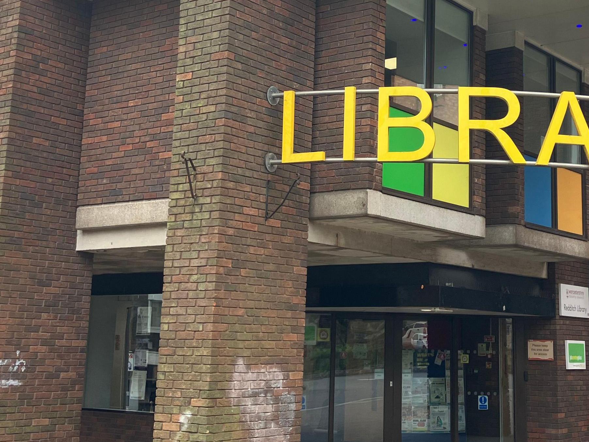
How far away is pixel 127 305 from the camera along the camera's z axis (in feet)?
44.3

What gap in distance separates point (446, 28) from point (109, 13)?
421 cm

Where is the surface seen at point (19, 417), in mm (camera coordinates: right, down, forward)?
(-3059, 2205, 9661)

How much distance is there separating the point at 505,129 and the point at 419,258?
6.91 feet

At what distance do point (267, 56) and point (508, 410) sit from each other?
26.4ft

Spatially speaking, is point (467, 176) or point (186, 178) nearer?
point (186, 178)

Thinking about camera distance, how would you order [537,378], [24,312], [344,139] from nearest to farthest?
[344,139] → [24,312] → [537,378]

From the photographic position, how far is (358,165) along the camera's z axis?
28.9ft

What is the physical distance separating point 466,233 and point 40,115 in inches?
208

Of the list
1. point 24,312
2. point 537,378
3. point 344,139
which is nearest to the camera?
point 344,139

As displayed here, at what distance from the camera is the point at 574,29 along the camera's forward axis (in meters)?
11.3

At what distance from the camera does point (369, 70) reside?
29.4 ft

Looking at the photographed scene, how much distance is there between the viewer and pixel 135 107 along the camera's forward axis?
1009 centimetres

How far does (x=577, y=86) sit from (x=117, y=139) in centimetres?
719

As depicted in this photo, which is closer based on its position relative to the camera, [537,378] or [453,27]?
[453,27]

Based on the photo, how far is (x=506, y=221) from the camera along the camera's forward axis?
11.1 metres

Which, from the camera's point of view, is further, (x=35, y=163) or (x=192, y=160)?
(x=35, y=163)

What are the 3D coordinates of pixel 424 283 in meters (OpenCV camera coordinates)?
(1.76, 0.84, 11.16)

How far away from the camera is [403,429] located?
44.6ft

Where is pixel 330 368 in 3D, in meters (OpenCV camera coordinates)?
(0.60, 2.42, 13.72)

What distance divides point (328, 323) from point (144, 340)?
2960 millimetres

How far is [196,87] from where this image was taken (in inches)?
340

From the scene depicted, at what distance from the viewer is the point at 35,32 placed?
34.1 ft
